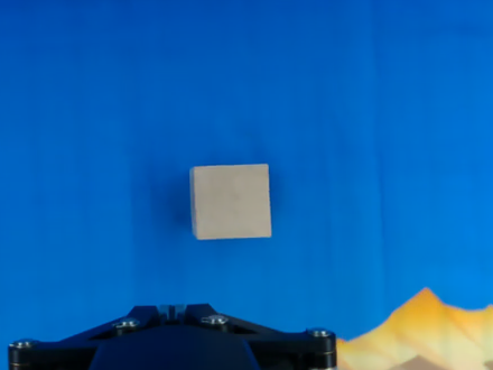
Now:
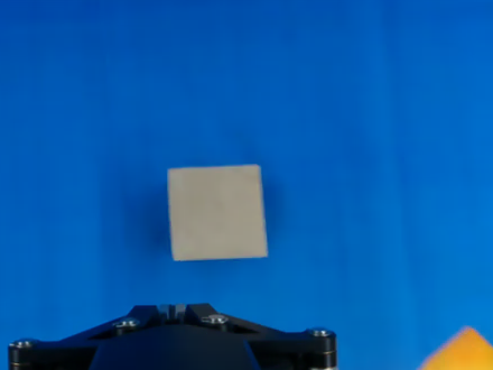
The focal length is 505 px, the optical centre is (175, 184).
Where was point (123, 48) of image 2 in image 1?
[151, 60]
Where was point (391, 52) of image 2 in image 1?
[372, 66]
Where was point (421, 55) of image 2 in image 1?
[397, 69]
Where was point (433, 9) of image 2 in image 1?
[408, 30]
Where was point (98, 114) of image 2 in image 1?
[130, 117]
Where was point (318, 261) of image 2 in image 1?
[309, 237]
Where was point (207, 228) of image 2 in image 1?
[226, 215]
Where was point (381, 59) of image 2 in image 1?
[364, 72]
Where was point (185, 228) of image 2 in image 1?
[208, 215]
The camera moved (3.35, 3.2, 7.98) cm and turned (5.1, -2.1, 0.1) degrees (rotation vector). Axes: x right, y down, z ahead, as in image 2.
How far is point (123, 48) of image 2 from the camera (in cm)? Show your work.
Match in image 1: (151, 60)
Lens distortion: small
Without the rotation = (151, 60) rotated by (-5.1, 2.1, -0.1) degrees = (170, 107)
Disparity in y = 107 − 48 = 59 px
Pixels from centre = 107 − 184 = -77 px
Depth = (focal length × move down − pixels from centre × move ahead) / disparity = (505 × 3.2 − (-77) × 7.98) / 59 = (1616 − (-614.46)) / 59 = 2230.46 / 59 = 37.8 cm
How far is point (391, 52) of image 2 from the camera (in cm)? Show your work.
Match in image 1: (372, 66)
Lens distortion: small
Without the rotation = (372, 66) rotated by (-5.1, 2.1, -0.1) degrees = (390, 111)
Disparity in y = 111 − 52 = 59 px
Pixels from centre = 111 − 184 = -73 px
Depth = (focal length × move down − pixels from centre × move ahead) / disparity = (505 × 3.2 − (-73) × 7.98) / 59 = (1616 − (-582.54)) / 59 = 2198.54 / 59 = 37.3 cm
